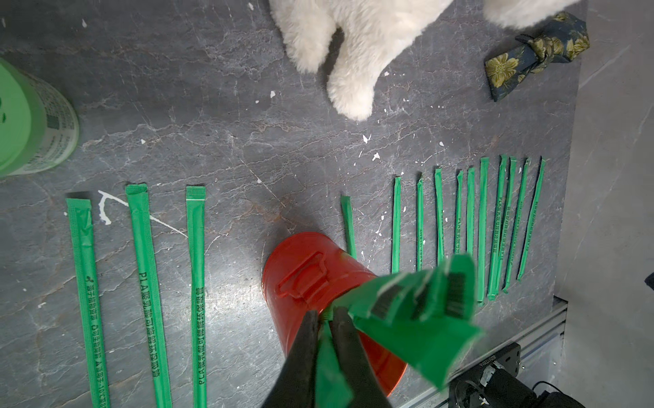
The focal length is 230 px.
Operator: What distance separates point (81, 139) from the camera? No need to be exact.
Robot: 16cm.
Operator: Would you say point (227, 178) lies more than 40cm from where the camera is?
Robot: No.
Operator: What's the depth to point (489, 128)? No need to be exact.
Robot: 36cm.
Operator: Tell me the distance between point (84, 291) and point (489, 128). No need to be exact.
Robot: 50cm.
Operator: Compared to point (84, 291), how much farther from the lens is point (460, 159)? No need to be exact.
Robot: 16cm.
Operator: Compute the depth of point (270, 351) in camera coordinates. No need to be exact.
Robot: 24cm.
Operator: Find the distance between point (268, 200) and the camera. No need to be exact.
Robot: 22cm.
